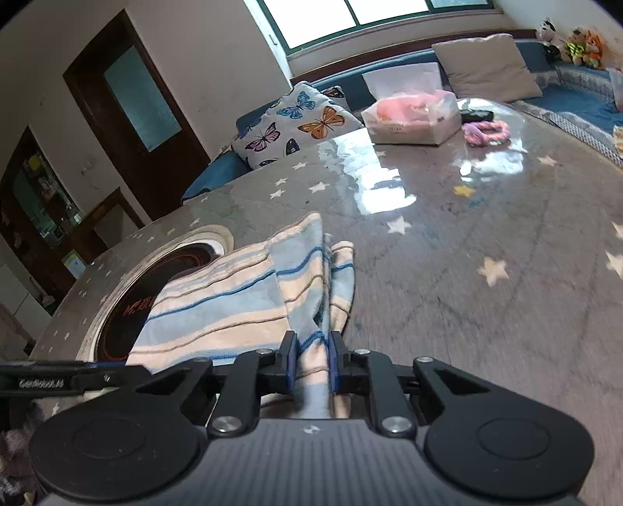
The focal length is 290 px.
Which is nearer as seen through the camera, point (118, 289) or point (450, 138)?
point (450, 138)

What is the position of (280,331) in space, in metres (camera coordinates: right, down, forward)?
(-0.018, 0.037, 0.174)

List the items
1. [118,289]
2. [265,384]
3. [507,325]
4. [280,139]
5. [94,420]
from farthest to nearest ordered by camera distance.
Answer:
[280,139] > [118,289] > [507,325] > [265,384] > [94,420]

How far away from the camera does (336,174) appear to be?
0.377 meters

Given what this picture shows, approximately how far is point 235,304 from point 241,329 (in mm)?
39

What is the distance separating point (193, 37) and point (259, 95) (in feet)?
2.274

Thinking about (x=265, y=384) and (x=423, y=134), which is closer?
(x=265, y=384)

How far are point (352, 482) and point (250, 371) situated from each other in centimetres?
5.6

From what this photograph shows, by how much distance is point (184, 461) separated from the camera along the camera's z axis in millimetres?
41

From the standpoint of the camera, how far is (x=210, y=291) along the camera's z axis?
0.247 metres

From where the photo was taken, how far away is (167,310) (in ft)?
0.831

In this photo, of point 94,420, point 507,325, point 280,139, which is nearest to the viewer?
point 94,420

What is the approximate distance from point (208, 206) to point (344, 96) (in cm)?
141.1

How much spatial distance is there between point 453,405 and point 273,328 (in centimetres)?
13.3

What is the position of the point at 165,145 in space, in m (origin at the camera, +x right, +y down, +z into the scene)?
(-1.267, -1.094, 2.127)

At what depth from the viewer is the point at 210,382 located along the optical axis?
0.083 metres

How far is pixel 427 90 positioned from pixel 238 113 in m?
1.850

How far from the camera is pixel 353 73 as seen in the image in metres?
1.453

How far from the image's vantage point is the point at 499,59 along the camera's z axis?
1.086 metres

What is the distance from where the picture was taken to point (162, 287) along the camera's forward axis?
0.367 metres

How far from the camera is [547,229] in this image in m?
0.162

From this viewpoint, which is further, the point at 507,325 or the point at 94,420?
the point at 507,325

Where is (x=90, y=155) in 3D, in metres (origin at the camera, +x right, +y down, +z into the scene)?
(-2.064, -1.074, 1.959)
